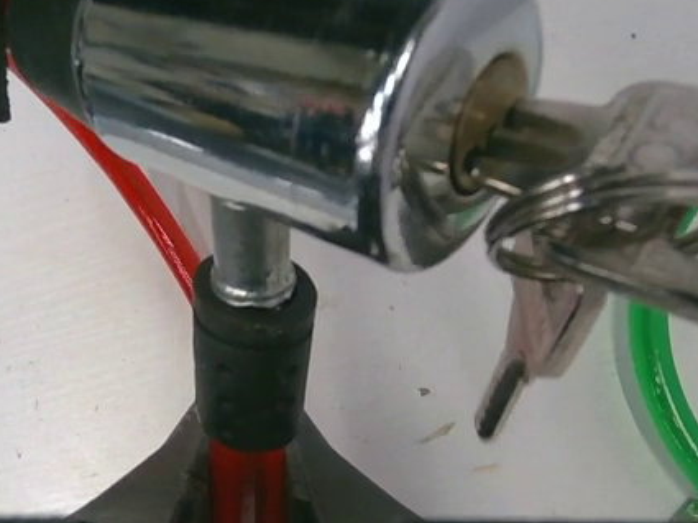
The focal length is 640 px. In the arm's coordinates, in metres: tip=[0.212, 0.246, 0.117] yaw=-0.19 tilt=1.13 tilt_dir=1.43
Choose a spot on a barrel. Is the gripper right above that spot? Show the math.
Barrel: pixel (253, 68)
Spot straight below the gripper: (249, 410)
Error right in the picture ≈ 0.010 m
Error up in the picture ≈ 0.018 m
Picture right, in the arm's axes = (cos(yaw), sin(yaw)) = (cos(-0.19), sin(-0.19)) = (0.982, -0.189)
Picture up, in the arm's axes = (-sin(yaw), cos(yaw)) = (0.189, 0.982)
Move = error right · picture right + error up · picture up = 0.010 · (0.982, -0.189) + 0.018 · (0.189, 0.982) = (0.013, 0.016) m
Target = tip + move = (0.212, 0.246) + (0.013, 0.016) = (0.225, 0.262) m
Distance to move = √(0.013² + 0.016²) = 0.021 m
Lined up (within 0.02 m)? 0.021 ≥ 0.02, so no
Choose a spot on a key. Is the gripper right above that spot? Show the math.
Key: pixel (662, 124)
Spot straight below the gripper: (249, 410)
Error right in the picture ≈ 0.046 m
Error up in the picture ≈ 0.012 m
Picture right, in the arm's axes = (cos(yaw), sin(yaw)) = (cos(-0.19), sin(-0.19)) = (0.982, -0.189)
Picture up, in the arm's axes = (-sin(yaw), cos(yaw)) = (0.189, 0.982)
Move = error right · picture right + error up · picture up = 0.046 · (0.982, -0.189) + 0.012 · (0.189, 0.982) = (0.047, 0.003) m
Target = tip + move = (0.212, 0.246) + (0.047, 0.003) = (0.259, 0.249) m
Distance to move = √(0.047² + 0.003²) = 0.047 m
Lined up (within 0.02 m)? 0.047 ≥ 0.02, so no
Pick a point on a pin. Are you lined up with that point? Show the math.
Pin: pixel (253, 255)
Spot straight below the gripper: (249, 410)
Error right in the picture ≈ 0.008 m
Error up in the picture ≈ 0.009 m
Picture right, in the arm's axes = (cos(yaw), sin(yaw)) = (cos(-0.19), sin(-0.19)) = (0.982, -0.189)
Picture up, in the arm's axes = (-sin(yaw), cos(yaw)) = (0.189, 0.982)
Move = error right · picture right + error up · picture up = 0.008 · (0.982, -0.189) + 0.009 · (0.189, 0.982) = (0.010, 0.007) m
Target = tip + move = (0.212, 0.246) + (0.010, 0.007) = (0.222, 0.253) m
Distance to move = √(0.010² + 0.007²) = 0.012 m
Lined up (within 0.02 m)? 0.012 < 0.02, so yes
